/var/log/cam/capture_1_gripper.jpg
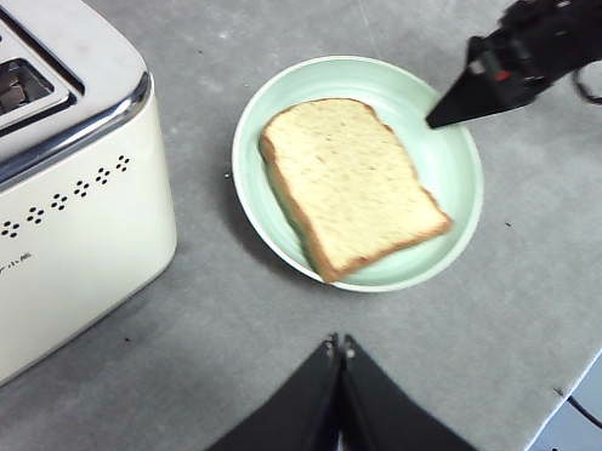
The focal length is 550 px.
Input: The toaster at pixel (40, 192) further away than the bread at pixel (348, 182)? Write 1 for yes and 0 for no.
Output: 0
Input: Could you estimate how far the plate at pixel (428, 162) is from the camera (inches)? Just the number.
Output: 19.7
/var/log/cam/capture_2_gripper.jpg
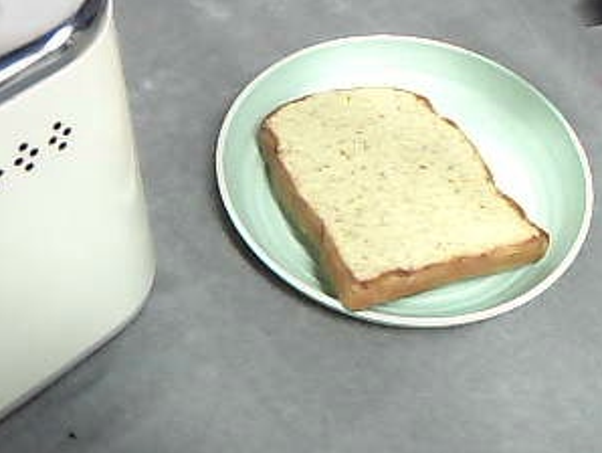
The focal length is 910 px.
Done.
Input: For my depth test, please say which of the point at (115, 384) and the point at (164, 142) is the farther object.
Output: point at (164, 142)
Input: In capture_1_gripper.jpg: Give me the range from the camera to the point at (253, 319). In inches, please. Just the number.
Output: 16.7
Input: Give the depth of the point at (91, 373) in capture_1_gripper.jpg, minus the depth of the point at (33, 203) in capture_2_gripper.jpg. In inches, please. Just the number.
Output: 2.6
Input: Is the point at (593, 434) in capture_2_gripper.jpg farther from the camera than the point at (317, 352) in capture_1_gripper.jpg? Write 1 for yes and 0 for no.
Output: 1
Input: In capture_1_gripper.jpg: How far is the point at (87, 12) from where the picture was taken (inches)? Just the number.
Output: 13.4
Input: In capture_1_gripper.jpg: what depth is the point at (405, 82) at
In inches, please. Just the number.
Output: 19.9
